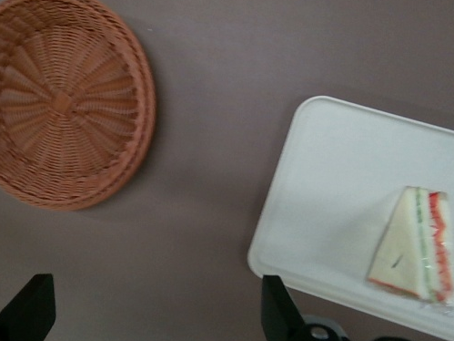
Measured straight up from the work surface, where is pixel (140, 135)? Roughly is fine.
About 6 centimetres.

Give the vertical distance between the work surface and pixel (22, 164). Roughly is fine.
About 2 centimetres.

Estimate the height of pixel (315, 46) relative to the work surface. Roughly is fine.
About 0 centimetres.

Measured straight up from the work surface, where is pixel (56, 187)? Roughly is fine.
About 3 centimetres.

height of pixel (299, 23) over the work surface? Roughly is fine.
About 0 centimetres.

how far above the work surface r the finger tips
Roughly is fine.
About 34 centimetres.

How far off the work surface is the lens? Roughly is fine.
About 49 centimetres.

